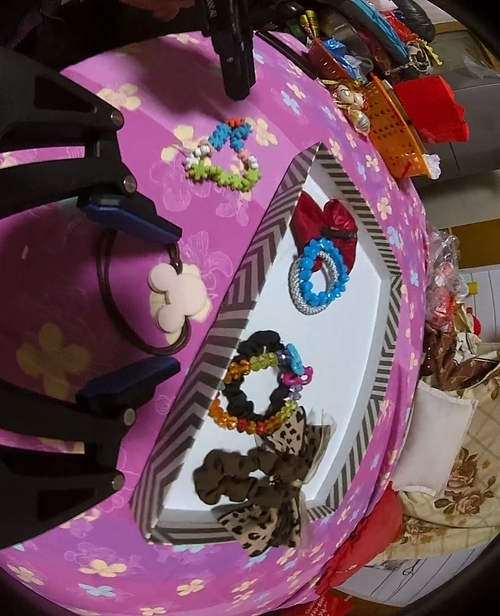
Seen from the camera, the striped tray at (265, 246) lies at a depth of 0.138 meters.
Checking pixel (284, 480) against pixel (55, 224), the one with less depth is pixel (55, 224).
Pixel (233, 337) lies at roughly 0.111 meters from the camera.
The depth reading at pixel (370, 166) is 0.361 meters.
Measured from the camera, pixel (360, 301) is 0.256 meters away.
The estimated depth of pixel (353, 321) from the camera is 0.240 meters.
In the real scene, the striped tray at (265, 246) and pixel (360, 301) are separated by 0.180 meters, point to point.
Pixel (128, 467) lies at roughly 0.100 meters from the camera.
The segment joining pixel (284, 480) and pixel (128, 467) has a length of 0.110 meters.
